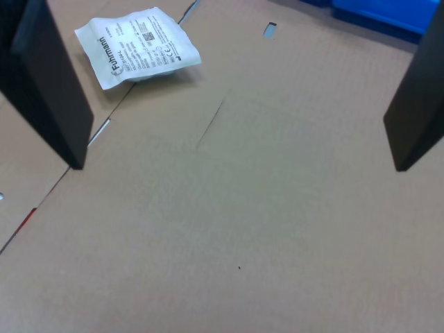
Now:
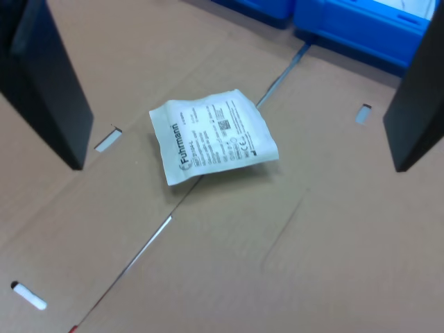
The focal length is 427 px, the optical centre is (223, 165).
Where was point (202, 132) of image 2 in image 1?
[129, 42]
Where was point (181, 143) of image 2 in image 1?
[110, 53]
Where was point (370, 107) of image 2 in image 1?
[275, 25]
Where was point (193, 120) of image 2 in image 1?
[119, 33]
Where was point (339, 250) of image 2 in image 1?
[259, 133]
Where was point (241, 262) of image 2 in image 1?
[178, 148]
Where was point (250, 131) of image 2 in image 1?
[173, 40]
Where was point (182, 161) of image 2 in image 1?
[114, 68]
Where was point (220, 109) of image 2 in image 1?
[142, 23]
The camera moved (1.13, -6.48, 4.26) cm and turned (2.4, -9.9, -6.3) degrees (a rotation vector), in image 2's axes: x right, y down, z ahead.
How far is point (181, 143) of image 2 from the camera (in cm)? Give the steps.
Match in image 1: (110, 53)
Lens distortion: small
Without the rotation = (110, 53) rotated by (-2.4, 9.9, 6.3) degrees = (198, 67)
Parallax in y = 67 - 143 = -76 px
Pixels from centre = 67 - 165 = -98 px
Depth = (focal length · move down - pixels from centre · move ahead) / parallax = (427 · (-6.48) - (-98) · 4.26) / (-76) = (-2766.96 - (-417.48)) / (-76) = -2349.48 / (-76) = 30.9 cm
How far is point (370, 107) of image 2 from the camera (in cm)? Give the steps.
Match in image 1: (275, 25)
Lens distortion: small
Without the rotation = (275, 25) rotated by (-2.4, 9.9, 6.3) degrees = (366, 50)
Parallax in y = 50 - 107 = -57 px
Pixels from centre = 50 - 165 = -115 px
Depth = (focal length · move down - pixels from centre · move ahead) / parallax = (427 · (-6.48) - (-115) · 4.26) / (-57) = (-2766.96 - (-489.9)) / (-57) = -2277.06 / (-57) = 39.9 cm
